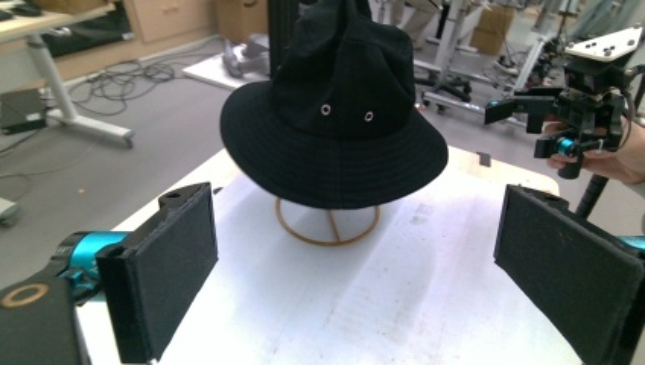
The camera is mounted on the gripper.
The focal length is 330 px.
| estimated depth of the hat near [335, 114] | 0.30 metres |
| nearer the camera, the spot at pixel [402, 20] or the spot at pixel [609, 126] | The spot at pixel [609, 126] |
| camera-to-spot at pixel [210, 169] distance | 0.58 metres |
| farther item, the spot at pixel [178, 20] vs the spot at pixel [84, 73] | The spot at pixel [178, 20] |
